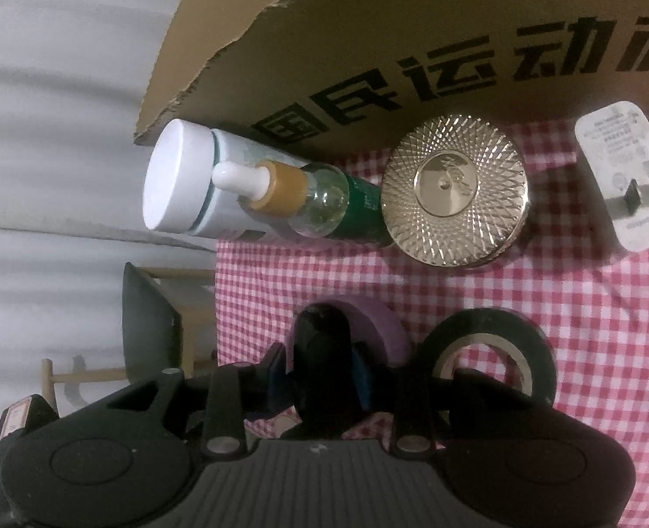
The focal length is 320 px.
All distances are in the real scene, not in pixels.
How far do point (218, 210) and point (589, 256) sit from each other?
154mm

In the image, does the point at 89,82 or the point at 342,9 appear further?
the point at 89,82

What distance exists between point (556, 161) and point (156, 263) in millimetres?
1062

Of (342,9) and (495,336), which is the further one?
(495,336)

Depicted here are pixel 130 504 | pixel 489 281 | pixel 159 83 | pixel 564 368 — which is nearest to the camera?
pixel 130 504

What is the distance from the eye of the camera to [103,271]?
847 mm

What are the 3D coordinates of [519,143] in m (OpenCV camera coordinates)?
(0.087, -0.054, 0.120)

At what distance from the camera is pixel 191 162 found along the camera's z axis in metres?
0.11

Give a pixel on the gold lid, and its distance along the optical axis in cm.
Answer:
(454, 202), 10.1 cm

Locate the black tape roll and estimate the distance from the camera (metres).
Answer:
(491, 325), 0.115 metres

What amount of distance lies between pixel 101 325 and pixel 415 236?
1.07m

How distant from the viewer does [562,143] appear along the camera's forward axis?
0.346 feet

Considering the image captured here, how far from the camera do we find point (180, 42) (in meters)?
0.16

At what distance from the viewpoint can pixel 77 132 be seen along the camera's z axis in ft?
2.45

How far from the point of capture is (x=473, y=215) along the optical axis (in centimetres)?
9.7

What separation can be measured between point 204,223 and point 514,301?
136 millimetres

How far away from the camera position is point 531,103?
3.88 inches

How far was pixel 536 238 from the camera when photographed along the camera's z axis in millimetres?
115

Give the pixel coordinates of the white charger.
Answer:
(618, 172)

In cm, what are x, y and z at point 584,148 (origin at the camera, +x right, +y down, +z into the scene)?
(7.4, -3.3, 6.7)
